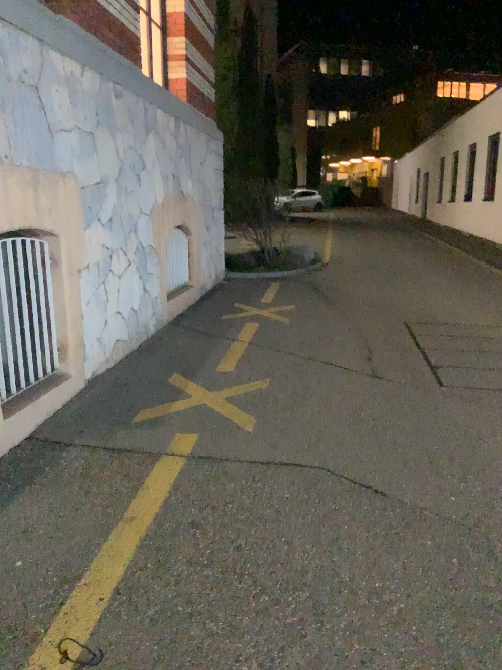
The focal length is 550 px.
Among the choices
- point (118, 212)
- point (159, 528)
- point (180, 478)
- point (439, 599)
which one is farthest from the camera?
point (118, 212)

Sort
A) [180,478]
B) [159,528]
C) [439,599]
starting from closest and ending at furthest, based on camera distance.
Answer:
[439,599]
[159,528]
[180,478]

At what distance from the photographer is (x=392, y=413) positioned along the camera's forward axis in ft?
12.3

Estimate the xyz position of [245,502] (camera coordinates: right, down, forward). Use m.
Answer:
(-0.02, 0.85, 2.70)

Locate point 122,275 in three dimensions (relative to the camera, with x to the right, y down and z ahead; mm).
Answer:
(-1098, -456, 4793)

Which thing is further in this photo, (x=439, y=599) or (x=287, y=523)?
(x=287, y=523)

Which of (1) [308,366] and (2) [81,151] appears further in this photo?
(1) [308,366]

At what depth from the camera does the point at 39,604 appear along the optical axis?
2.01m

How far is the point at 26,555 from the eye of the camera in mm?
2273

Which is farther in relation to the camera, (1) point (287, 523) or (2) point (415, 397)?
(2) point (415, 397)

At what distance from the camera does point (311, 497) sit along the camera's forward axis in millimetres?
2756

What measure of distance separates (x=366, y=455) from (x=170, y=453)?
3.69 ft

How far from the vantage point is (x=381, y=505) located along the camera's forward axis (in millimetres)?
2697

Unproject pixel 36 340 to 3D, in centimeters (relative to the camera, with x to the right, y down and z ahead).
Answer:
(-138, 8, 358)

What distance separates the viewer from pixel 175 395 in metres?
4.02

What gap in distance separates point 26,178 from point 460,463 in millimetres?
2977

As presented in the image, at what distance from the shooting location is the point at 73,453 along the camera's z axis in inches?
124

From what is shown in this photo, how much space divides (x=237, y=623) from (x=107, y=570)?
0.59 metres

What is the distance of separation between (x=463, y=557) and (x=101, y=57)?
13.8ft

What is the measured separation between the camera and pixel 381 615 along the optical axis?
2002 millimetres

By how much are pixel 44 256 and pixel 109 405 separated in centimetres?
109

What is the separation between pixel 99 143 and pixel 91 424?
2.15 m

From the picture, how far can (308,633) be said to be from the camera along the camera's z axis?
1912mm
